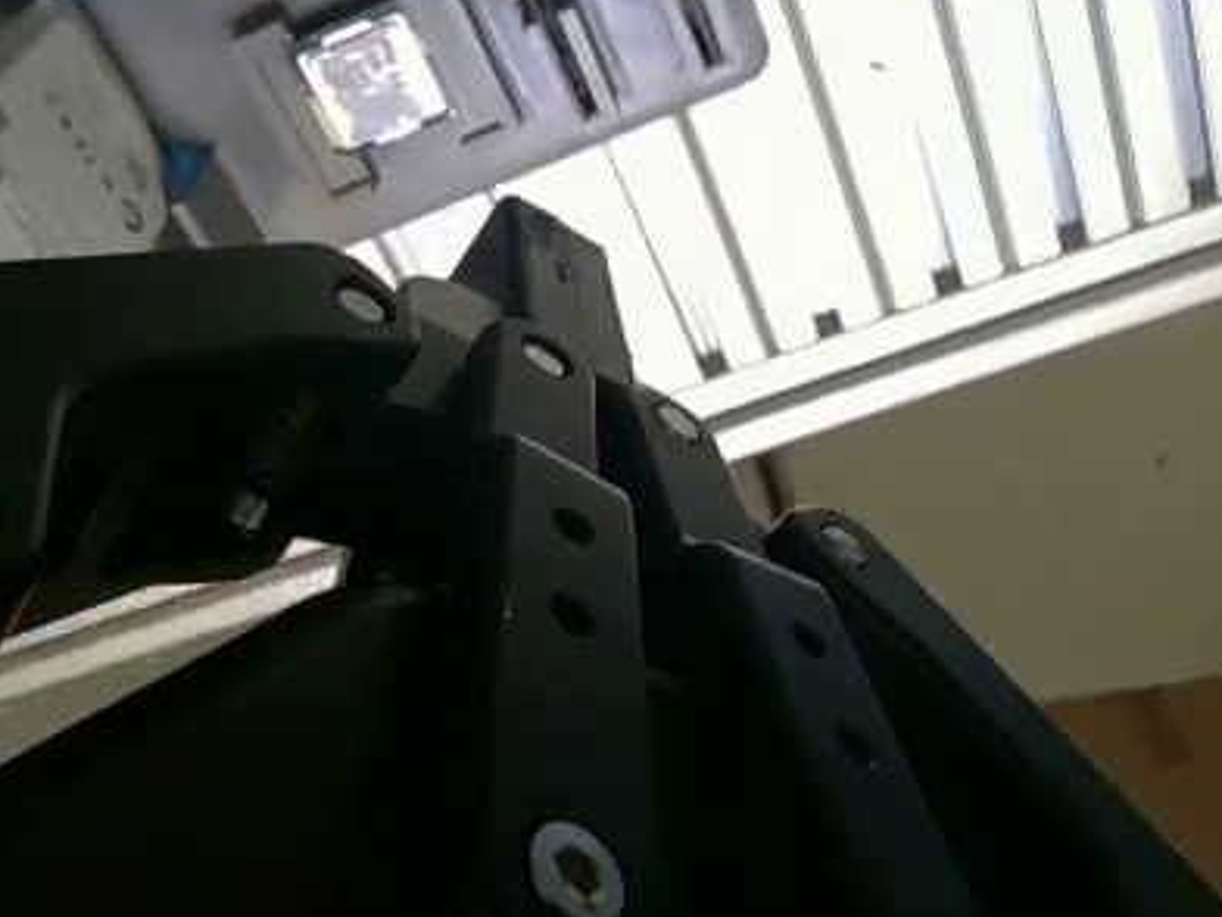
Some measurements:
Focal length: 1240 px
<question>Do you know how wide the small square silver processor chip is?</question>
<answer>3.6 cm</answer>
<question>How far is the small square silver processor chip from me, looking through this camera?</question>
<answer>33.9 cm</answer>
